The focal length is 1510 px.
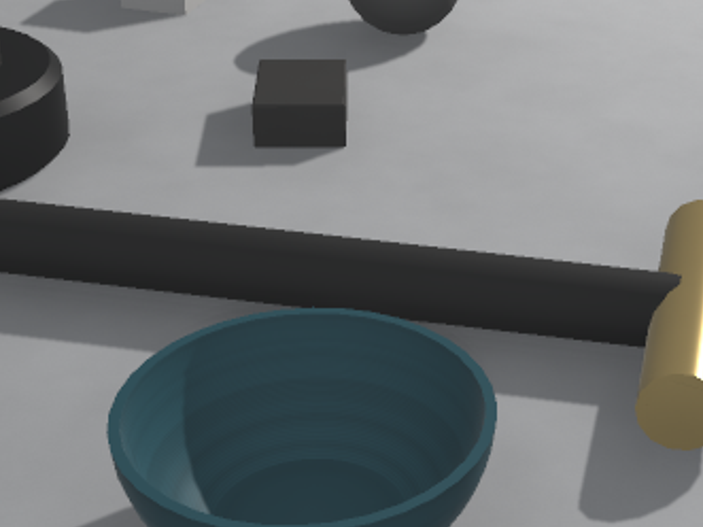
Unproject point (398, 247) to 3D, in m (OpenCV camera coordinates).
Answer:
(0.015, -0.005, 0.490)

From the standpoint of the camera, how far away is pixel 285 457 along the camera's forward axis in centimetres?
42.9

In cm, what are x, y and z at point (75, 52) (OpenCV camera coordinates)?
(-12.5, -9.6, 70.6)

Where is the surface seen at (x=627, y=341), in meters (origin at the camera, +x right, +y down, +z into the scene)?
(0.087, 0.025, 0.471)

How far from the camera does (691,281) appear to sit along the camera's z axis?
0.465m

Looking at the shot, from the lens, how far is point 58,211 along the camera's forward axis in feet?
1.692

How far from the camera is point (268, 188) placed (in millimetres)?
584

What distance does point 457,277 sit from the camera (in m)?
0.479

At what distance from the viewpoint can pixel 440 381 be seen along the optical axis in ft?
1.364

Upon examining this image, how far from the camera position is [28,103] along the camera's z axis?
0.579 metres

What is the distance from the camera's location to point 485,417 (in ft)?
1.256

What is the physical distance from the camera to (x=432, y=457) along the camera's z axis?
1.355ft
